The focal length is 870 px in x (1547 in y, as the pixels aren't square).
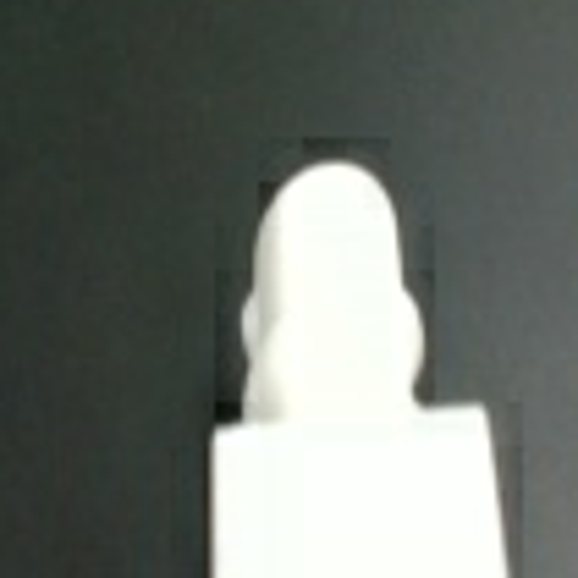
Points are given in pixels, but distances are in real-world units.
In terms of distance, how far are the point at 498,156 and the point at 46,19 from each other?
0.081 metres

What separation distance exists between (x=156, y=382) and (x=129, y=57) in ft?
0.130

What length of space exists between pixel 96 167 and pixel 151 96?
0.012 metres

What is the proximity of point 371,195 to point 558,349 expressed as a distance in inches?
1.51

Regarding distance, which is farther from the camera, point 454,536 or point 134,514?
point 134,514

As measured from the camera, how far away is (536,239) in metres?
0.142

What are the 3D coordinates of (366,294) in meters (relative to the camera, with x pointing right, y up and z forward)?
(0.010, 0.000, 0.107)

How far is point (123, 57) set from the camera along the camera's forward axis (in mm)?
155

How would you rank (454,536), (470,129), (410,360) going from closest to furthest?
(454,536), (410,360), (470,129)

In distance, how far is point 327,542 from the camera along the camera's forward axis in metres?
0.088

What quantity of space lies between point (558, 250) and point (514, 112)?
18mm

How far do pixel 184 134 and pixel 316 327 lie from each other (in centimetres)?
5.2

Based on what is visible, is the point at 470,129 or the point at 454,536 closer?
the point at 454,536

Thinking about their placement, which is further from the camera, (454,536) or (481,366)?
(481,366)

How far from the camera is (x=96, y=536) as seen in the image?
4.80 inches

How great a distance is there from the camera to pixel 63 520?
0.123 metres

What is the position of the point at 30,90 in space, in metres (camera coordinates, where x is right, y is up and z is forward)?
(-0.044, 0.019, 0.152)

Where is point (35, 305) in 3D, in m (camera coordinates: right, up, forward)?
(-0.039, -0.001, 0.136)

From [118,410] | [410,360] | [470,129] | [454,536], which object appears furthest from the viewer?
[470,129]

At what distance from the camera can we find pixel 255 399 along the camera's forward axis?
4.13 inches

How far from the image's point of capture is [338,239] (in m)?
0.110

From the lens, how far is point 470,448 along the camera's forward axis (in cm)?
9.1

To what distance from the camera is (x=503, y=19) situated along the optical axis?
160 millimetres
